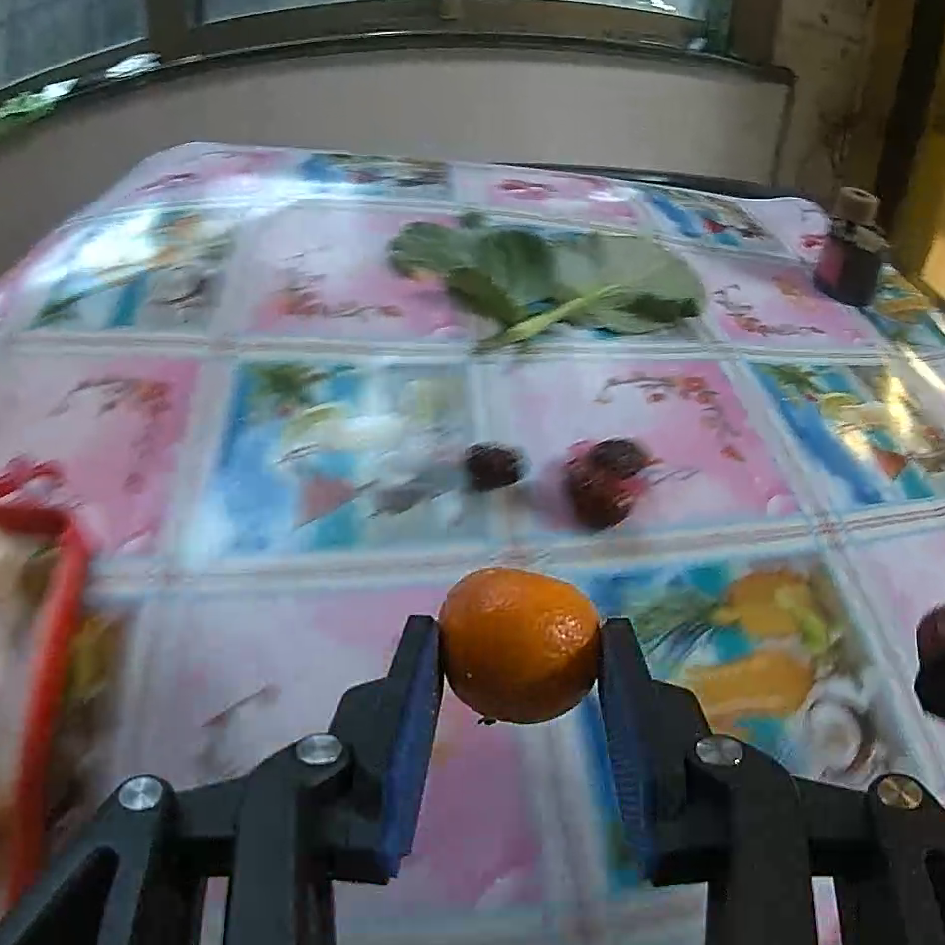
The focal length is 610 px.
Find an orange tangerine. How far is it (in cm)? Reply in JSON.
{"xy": [519, 642], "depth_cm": 11.2}
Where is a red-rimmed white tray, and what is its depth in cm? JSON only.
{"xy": [61, 561], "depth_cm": 18.8}
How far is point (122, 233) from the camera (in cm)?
34.0
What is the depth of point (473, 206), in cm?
42.1
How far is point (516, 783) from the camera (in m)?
0.181
